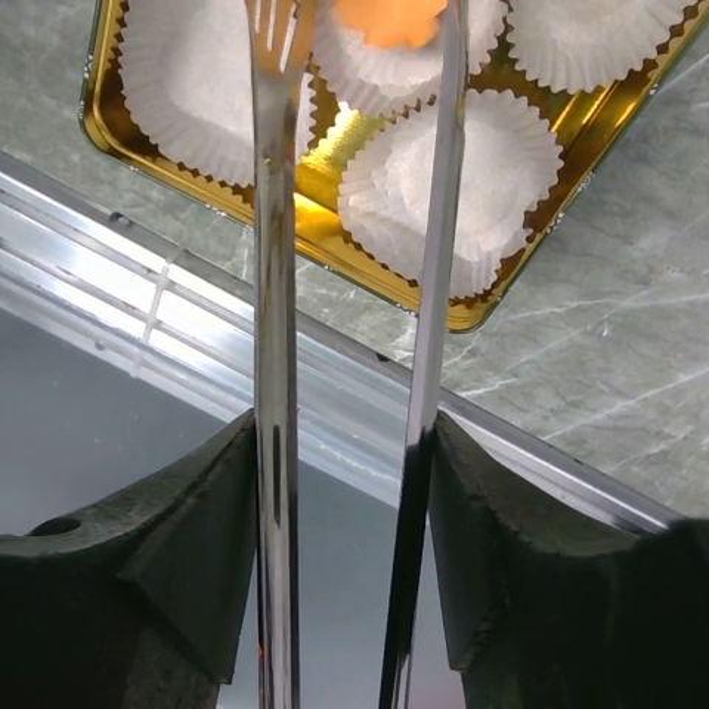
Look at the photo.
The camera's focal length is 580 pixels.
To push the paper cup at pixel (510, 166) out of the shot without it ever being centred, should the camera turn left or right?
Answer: Left.
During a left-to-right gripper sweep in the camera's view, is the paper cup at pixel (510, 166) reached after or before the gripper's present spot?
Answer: After.
